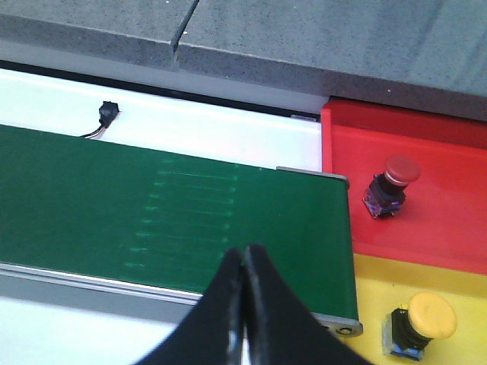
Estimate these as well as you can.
narrower than 2 centimetres, the red-capped button at [403, 170]?
=> No
how wide would u say the yellow button at [431, 315] is
Roughly is fine. Tell me briefly.
=> roughly 4 centimetres
depth from camera for the yellow button at [431, 315]
Roughly is fine. Tell me briefly.
=> About 29 centimetres from the camera.
